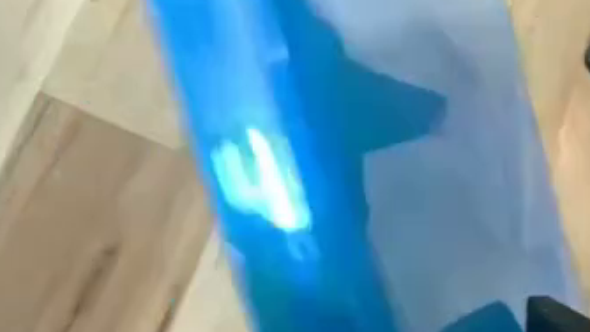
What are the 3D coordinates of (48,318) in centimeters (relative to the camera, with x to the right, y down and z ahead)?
(-5.0, 3.2, 12.6)

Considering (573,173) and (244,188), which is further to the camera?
(573,173)

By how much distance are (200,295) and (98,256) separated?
23 millimetres

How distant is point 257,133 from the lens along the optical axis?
2.56 inches

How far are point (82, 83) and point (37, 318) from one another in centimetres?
5.0

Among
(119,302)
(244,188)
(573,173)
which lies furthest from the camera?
(573,173)

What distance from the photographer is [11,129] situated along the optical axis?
0.129 meters

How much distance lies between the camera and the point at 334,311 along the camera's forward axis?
0.212ft

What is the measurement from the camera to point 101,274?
13.0 centimetres

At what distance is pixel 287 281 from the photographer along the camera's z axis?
2.54 inches

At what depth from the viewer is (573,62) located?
0.174 m

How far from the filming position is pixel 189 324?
0.133 meters

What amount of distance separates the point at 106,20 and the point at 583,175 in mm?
140

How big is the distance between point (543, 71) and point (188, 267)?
11.9 centimetres

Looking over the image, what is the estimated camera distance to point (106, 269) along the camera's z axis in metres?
0.130

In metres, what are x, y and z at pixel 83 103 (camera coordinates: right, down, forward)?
(-0.044, -0.013, 0.133)

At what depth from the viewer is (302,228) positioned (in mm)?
65

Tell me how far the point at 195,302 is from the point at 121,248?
0.020m

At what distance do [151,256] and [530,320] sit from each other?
0.083 meters

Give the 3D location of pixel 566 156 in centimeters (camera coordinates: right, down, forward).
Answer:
(8.5, -0.4, 17.0)

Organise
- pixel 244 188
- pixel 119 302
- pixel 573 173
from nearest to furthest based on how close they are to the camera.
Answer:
pixel 244 188, pixel 119 302, pixel 573 173

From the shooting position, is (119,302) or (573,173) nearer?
(119,302)
